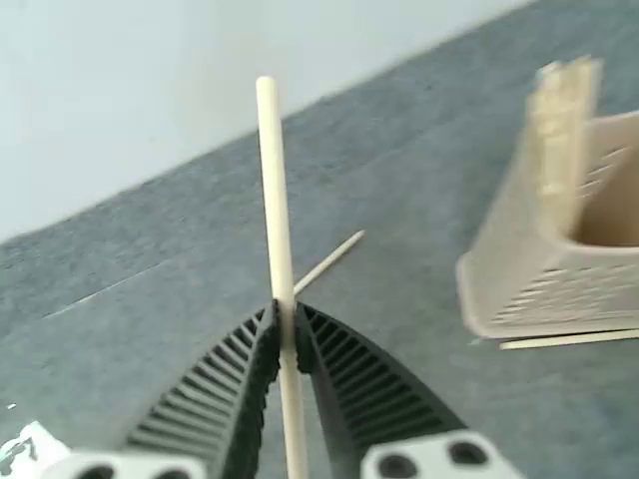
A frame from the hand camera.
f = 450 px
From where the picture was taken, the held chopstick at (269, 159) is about 13.0 centimetres away.
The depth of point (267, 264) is 37.0 centimetres.
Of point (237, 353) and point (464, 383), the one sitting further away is point (464, 383).
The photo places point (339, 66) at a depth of 41.8 centimetres.
